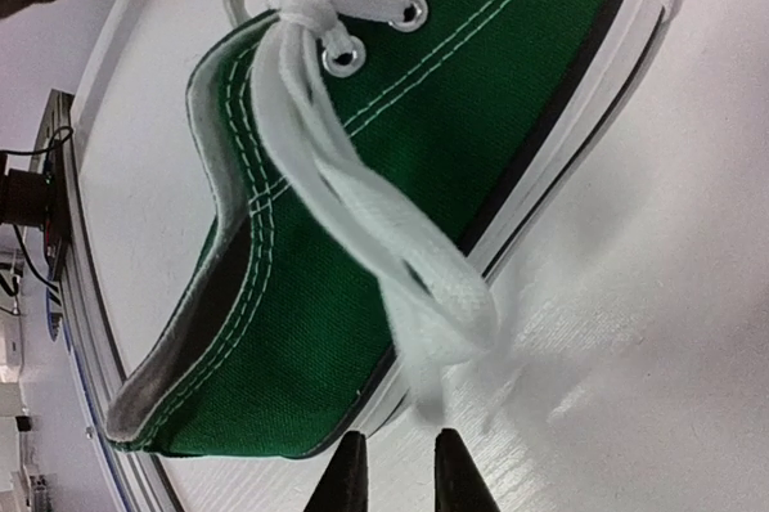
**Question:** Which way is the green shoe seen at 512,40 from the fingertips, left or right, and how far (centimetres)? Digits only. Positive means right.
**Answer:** 2.2

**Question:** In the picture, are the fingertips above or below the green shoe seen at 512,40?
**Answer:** below

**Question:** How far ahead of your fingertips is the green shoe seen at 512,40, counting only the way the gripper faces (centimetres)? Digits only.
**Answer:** 3.7

